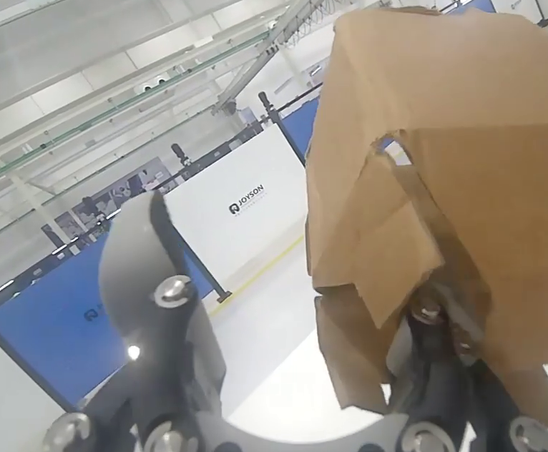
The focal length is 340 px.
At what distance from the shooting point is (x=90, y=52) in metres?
4.785

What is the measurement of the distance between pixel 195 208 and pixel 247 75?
4148 millimetres

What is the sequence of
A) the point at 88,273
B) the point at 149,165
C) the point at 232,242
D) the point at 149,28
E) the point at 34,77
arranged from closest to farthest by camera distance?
the point at 88,273, the point at 232,242, the point at 34,77, the point at 149,28, the point at 149,165

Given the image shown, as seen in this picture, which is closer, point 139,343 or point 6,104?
point 139,343

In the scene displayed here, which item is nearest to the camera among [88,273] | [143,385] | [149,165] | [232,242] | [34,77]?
[143,385]

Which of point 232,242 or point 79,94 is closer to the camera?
point 232,242

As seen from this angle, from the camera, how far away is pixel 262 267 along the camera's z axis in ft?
11.543

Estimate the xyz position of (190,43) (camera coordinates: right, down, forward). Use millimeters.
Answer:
(-1469, -3218, 6063)

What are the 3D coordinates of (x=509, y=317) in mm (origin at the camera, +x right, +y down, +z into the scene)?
(62, 24, 84)

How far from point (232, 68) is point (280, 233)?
4.183 metres

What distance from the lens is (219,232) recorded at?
3368mm

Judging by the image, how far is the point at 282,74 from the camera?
6.448 meters

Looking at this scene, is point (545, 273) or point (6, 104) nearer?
point (545, 273)

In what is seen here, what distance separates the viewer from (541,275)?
8.0cm

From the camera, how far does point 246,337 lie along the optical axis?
2514 millimetres

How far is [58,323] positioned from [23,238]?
3041 millimetres

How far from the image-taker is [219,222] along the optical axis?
3.361 metres

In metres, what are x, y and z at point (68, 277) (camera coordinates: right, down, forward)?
(-1.657, 0.418, 2.852)

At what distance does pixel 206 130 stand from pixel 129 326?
664.2 cm

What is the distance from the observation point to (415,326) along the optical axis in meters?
0.088

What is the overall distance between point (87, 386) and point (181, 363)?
3514mm

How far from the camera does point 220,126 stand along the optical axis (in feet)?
21.101

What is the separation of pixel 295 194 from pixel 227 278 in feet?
3.647
